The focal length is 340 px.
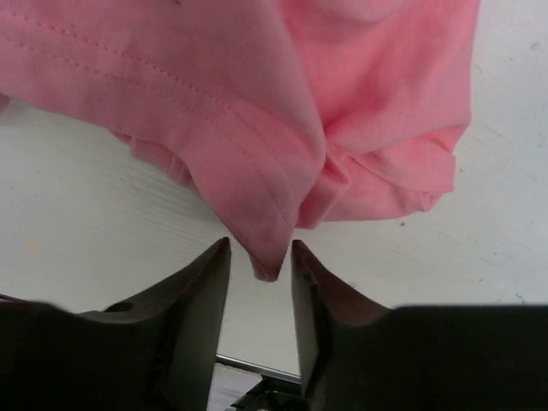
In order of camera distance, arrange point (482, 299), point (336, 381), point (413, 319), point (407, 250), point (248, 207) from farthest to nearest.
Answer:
point (482, 299) → point (407, 250) → point (248, 207) → point (336, 381) → point (413, 319)

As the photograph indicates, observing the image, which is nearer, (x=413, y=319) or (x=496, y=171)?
(x=413, y=319)

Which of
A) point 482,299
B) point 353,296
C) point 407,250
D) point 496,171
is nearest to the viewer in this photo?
point 353,296

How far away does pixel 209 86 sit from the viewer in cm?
9.9

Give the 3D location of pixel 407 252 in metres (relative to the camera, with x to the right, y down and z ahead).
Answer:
(0.068, 0.021, 0.171)

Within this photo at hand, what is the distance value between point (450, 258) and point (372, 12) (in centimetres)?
13.2

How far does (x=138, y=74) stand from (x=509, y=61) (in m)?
0.124

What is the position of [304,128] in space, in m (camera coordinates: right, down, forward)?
(0.009, -0.025, 0.102)

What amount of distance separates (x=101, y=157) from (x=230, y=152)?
6.6 cm

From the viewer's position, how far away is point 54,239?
168 mm

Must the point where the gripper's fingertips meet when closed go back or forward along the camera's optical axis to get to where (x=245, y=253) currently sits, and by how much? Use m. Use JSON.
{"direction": "forward", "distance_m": 0.024}

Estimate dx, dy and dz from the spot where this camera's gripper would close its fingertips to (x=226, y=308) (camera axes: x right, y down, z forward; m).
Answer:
(-0.022, 0.042, 0.052)

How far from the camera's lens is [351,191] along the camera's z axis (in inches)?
4.95

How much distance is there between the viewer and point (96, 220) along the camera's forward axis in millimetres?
160

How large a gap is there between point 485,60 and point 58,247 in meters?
0.205

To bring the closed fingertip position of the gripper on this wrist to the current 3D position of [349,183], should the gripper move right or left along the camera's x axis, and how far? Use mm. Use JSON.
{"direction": "right", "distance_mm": 33}

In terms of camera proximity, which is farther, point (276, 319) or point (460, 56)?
point (276, 319)

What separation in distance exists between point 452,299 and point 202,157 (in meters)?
0.168

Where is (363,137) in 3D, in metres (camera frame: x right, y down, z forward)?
(0.029, -0.023, 0.107)

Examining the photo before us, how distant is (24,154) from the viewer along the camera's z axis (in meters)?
0.139

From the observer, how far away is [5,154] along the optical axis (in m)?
0.139

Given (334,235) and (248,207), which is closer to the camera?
(248,207)

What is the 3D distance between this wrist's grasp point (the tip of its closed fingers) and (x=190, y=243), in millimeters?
41

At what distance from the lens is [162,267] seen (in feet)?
0.589

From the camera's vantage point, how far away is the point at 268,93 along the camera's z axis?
0.097 meters

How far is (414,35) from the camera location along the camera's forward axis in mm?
95

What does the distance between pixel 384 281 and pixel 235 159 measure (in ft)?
0.393
